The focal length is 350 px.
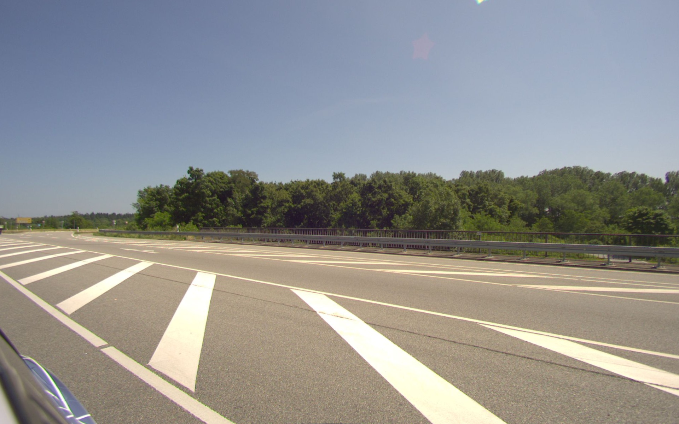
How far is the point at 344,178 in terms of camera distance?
62.4 meters

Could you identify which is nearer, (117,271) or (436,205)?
(117,271)

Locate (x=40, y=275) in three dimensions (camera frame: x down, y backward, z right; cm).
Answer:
(170, -951, -792)

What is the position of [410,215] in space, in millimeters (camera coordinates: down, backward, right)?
(503, -44954, 9708)

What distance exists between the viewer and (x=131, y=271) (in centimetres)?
1011

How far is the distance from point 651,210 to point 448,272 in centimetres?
9225

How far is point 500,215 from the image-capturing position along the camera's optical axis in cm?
6286

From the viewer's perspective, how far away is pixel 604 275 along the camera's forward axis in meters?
10.1

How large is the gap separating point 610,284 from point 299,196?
49471mm

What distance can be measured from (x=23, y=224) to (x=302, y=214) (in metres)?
54.6

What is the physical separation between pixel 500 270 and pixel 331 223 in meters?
38.5

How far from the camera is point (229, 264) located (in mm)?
12057

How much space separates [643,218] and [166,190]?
96.0m

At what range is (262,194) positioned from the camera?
131 feet

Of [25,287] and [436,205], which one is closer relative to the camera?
[25,287]

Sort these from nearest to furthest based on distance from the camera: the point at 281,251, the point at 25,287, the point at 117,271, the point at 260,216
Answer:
the point at 25,287 → the point at 117,271 → the point at 281,251 → the point at 260,216

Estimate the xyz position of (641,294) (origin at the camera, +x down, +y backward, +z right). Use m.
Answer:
(1.66, -7.18, 6.26)

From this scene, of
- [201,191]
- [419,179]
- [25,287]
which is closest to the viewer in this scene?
[25,287]

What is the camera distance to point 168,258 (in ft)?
47.0

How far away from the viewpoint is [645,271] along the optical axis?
1109 centimetres

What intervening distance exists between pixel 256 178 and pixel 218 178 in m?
24.3

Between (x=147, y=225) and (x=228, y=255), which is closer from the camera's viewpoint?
(x=228, y=255)

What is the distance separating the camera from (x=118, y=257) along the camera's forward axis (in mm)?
14582
